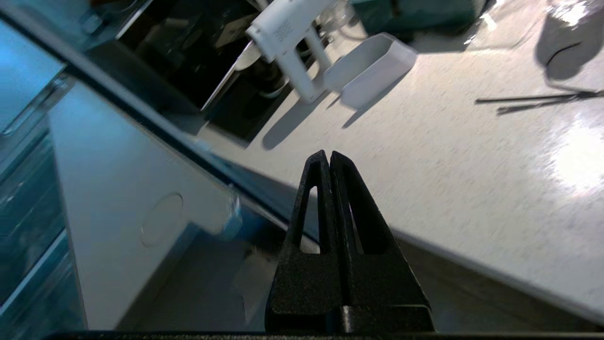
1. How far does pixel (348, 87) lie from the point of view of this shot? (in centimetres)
52.7 centimetres
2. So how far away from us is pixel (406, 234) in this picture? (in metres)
0.390 metres
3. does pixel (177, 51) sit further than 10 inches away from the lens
Yep
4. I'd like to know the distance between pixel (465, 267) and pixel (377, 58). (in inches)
15.1 inches
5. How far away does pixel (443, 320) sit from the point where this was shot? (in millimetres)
1031 millimetres
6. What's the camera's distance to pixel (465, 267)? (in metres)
0.350 metres
